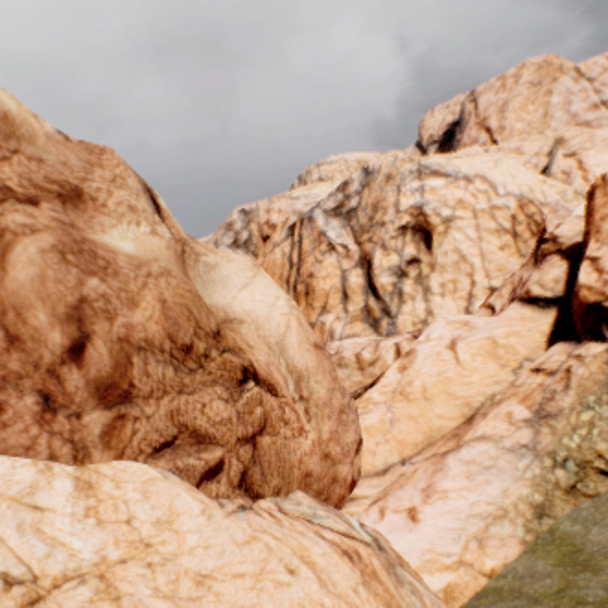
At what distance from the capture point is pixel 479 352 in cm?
1942

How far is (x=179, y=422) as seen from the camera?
408 inches

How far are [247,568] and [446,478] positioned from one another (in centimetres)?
821

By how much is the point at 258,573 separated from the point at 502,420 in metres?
9.50

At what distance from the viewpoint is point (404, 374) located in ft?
64.6

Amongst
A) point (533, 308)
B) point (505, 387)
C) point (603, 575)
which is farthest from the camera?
point (533, 308)

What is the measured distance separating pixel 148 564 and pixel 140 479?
170 centimetres

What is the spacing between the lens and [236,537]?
28.5 ft

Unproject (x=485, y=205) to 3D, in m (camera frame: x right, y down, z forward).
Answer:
(9.93, -5.17, 32.20)

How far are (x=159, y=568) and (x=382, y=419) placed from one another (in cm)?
1184

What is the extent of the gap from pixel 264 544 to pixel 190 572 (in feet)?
4.24

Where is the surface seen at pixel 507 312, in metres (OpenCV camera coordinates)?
(7.47, 0.38, 21.15)

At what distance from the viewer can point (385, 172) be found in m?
36.5

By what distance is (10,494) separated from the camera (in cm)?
757

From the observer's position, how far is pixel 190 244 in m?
15.0

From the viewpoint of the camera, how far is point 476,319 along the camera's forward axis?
21392 millimetres

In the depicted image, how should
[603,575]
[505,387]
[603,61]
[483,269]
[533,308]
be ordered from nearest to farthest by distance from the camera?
[603,575] < [505,387] < [533,308] < [483,269] < [603,61]

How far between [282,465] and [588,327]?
10.1 meters

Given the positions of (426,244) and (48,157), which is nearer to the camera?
(48,157)

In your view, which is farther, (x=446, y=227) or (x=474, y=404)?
(x=446, y=227)

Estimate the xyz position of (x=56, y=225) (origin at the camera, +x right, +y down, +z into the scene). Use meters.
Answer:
(-4.03, -1.21, 10.20)

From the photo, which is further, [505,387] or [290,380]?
[505,387]

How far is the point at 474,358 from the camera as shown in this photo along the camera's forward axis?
19.3 metres
